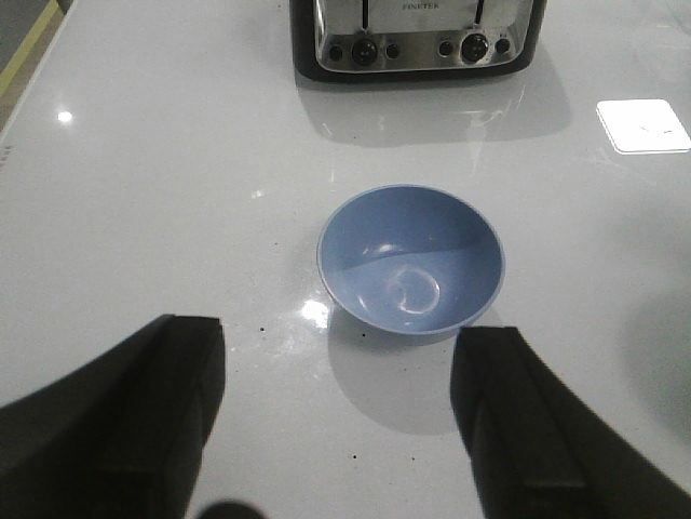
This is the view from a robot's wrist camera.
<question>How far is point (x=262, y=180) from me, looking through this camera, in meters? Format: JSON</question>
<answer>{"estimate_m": 0.506}</answer>
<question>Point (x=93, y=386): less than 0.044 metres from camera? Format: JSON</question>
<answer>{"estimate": false}</answer>
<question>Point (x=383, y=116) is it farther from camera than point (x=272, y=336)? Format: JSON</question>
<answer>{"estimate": true}</answer>
